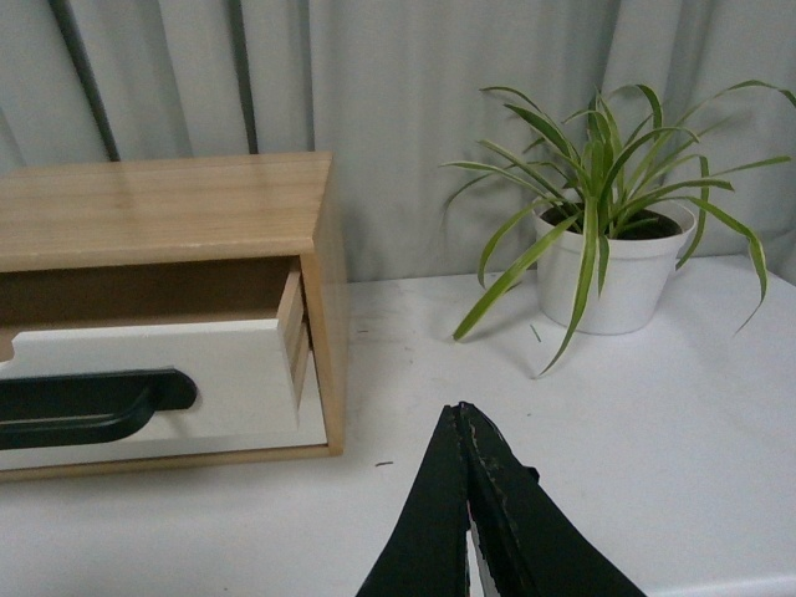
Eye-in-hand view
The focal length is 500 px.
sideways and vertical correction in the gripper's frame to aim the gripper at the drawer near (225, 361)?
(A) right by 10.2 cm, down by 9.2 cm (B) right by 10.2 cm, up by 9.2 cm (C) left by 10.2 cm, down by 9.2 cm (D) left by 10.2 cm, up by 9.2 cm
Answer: C
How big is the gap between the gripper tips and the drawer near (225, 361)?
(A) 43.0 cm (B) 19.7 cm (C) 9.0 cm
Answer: B
